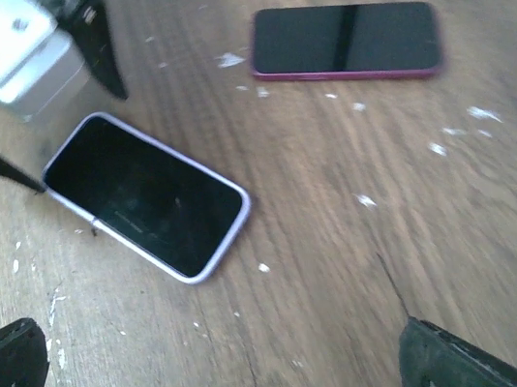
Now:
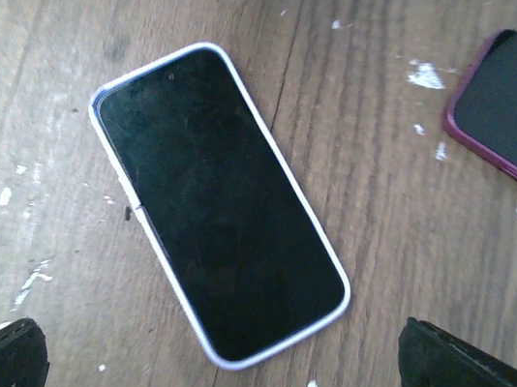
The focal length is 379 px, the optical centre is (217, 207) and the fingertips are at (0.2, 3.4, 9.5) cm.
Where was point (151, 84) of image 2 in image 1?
[71, 152]
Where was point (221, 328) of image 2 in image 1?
[180, 259]
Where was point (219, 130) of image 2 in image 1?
[122, 153]
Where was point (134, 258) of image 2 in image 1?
[110, 255]
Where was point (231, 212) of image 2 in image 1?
[152, 190]
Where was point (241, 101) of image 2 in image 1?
[126, 131]
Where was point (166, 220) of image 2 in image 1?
[115, 217]
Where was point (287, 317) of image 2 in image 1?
[216, 229]
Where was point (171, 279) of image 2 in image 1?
[136, 249]
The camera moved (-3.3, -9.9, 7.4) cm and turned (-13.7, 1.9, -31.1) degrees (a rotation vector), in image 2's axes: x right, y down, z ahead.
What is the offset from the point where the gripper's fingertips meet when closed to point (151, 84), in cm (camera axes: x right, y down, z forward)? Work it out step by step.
Same point in image 1: (71, 152)
Lens distortion: small
Without the rotation = (71, 152) rotated by (13.7, -1.9, 31.1) degrees = (123, -24)
Disparity in y = -24 - 84 = -108 px
Pixels from centre = -24 - 207 = -231 px
Depth = (focal length * move down - pixels from centre * move ahead) / disparity = (379 * (-9.9) - (-231) * 7.4) / (-108) = (-3752.1 - (-1709.4)) / (-108) = -2042.7 / (-108) = 18.9 cm
Right of the camera = (x - centre x) * depth / focal length = (151 - 217) * 18.9 / 379 = -3.3 cm
Down from the camera = (y - centre y) * depth / focal length = (84 - 207) * 18.9 / 379 = -6.1 cm
From the fingertips = (right, down, depth) - fingertips = (-3.3, -6.1, 18.9) - (0.2, 3.4, 9.5) = (-3.5, -9.5, 9.4) cm
Between the fingers? no
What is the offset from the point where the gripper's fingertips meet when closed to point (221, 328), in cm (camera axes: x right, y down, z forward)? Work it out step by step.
Same point in image 1: (180, 259)
Lens distortion: small
Without the rotation = (180, 259) rotated by (13.7, -1.9, 31.1) degrees = (170, 142)
Disparity in y = 142 - 328 = -186 px
Pixels from centre = 142 - 207 = -65 px
Depth = (focal length * move down - pixels from centre * move ahead) / disparity = (379 * (-9.9) - (-65) * 7.4) / (-186) = (-3752.1 - (-481)) / (-186) = -3271.1 / (-186) = 17.6 cm
Right of the camera = (x - centre x) * depth / focal length = (221 - 217) * 17.6 / 379 = 0.2 cm
Down from the camera = (y - centre y) * depth / focal length = (328 - 207) * 17.6 / 379 = 5.6 cm
From the fingertips = (right, down, depth) - fingertips = (0.2, 5.6, 17.6) - (0.2, 3.4, 9.5) = (0.0, 2.2, 8.1) cm
Between the fingers? no
